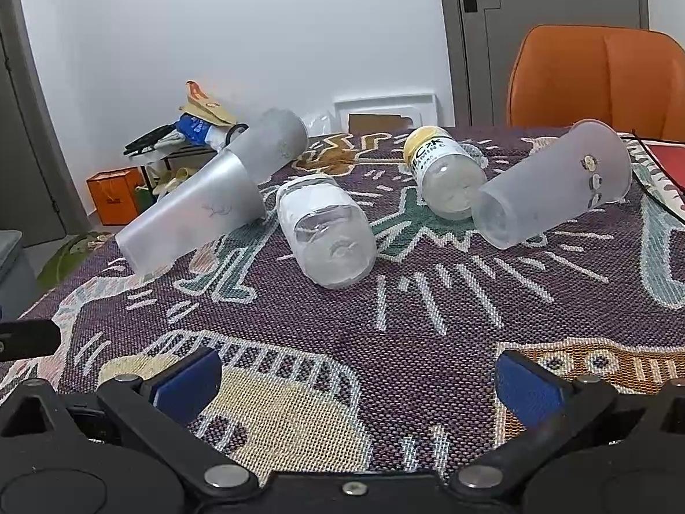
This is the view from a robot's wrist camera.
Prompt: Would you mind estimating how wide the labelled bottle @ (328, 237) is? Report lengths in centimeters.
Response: 6.3 cm

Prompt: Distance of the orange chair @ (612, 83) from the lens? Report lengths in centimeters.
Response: 73.9 cm

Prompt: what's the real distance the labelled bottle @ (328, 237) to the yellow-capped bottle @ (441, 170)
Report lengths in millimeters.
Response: 135 mm

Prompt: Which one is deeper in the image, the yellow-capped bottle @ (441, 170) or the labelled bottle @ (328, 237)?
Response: The yellow-capped bottle

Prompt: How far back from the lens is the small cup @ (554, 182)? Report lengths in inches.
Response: 12.9 in

